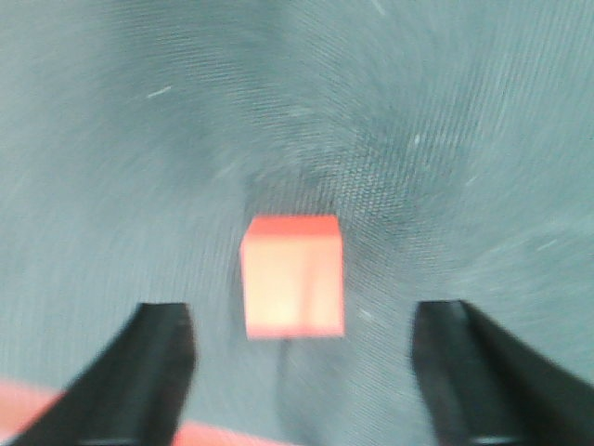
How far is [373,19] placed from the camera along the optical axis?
6.51 inches

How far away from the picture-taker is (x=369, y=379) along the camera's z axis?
0.664 ft

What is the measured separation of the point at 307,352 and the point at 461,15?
5.78 inches

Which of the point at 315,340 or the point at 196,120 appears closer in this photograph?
the point at 196,120

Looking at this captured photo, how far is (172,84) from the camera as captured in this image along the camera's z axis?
0.17 metres

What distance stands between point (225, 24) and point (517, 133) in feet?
0.38

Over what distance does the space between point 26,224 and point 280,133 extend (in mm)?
110

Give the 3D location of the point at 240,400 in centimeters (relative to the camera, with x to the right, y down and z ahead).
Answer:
(-2.5, 8.7, 20.6)

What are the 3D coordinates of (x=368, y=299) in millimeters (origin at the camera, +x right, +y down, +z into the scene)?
(30, 39, 193)

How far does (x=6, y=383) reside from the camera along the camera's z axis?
20.6 cm

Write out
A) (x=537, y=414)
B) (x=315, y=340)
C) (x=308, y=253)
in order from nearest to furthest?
1. (x=537, y=414)
2. (x=308, y=253)
3. (x=315, y=340)

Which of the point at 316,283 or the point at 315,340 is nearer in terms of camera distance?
the point at 316,283

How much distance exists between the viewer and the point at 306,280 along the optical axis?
0.16m

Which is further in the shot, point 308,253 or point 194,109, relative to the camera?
point 194,109

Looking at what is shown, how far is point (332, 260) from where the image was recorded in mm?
154

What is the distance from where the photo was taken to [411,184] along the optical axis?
0.18 meters

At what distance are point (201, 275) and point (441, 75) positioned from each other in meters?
0.12

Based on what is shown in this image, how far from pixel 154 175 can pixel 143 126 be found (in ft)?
0.06

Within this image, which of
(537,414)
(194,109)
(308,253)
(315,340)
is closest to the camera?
(537,414)

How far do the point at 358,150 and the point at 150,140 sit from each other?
0.265ft

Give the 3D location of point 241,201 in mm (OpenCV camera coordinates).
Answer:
(-22, -2, 183)

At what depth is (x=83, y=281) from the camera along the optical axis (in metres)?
0.19

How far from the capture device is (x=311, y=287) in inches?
6.17
